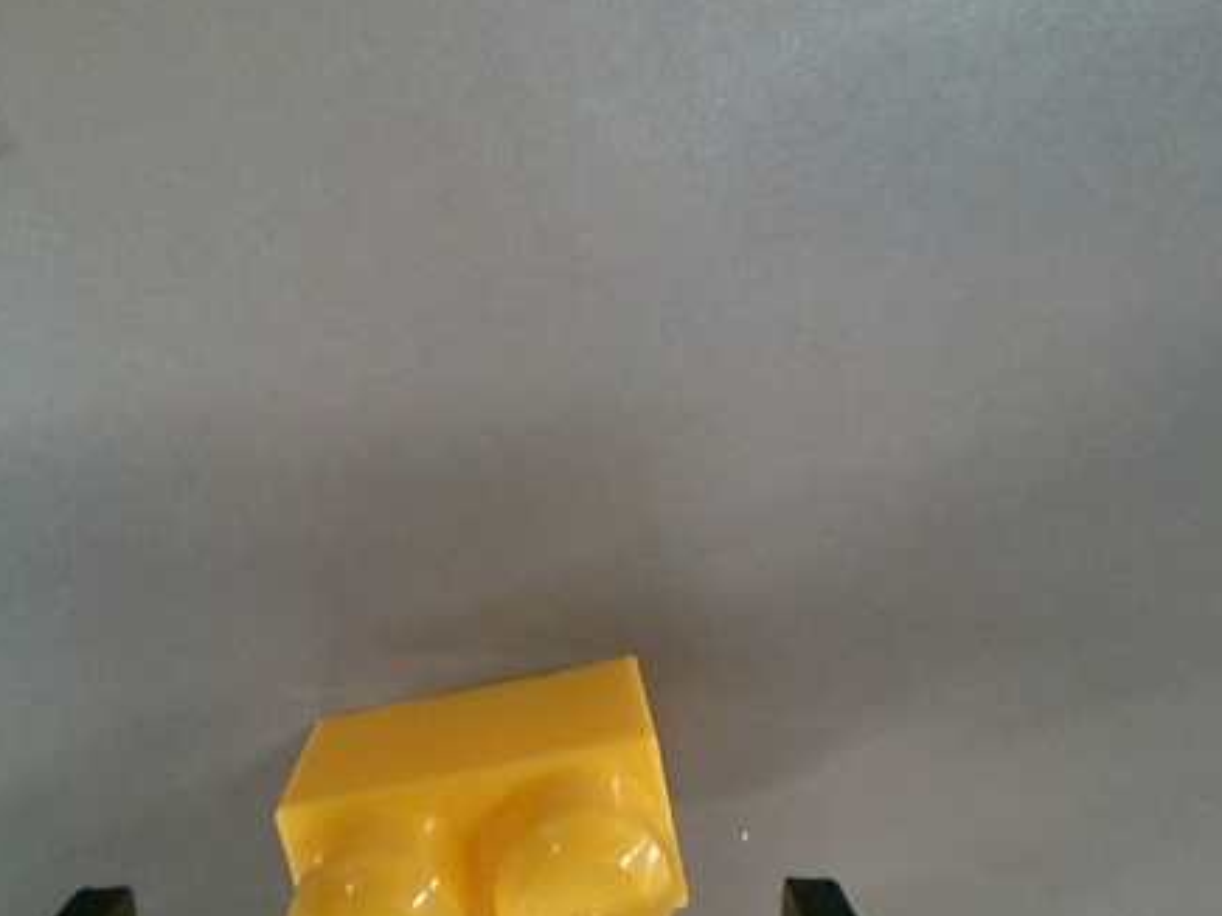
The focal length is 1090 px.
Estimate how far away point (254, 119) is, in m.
0.19
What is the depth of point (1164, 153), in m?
0.19
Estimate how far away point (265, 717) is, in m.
0.21
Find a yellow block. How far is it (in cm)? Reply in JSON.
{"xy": [464, 819], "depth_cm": 17.5}
